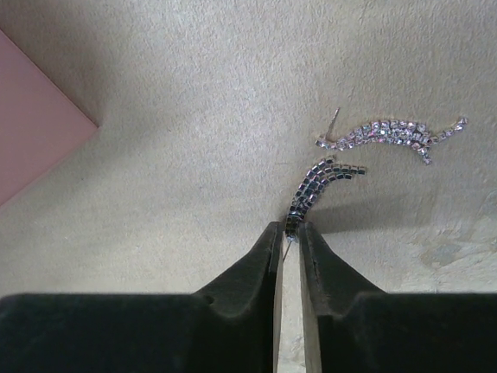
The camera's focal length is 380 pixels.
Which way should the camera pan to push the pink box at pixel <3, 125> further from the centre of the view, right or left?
right
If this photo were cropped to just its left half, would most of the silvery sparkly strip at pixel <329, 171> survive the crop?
no
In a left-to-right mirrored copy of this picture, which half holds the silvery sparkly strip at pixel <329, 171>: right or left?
left
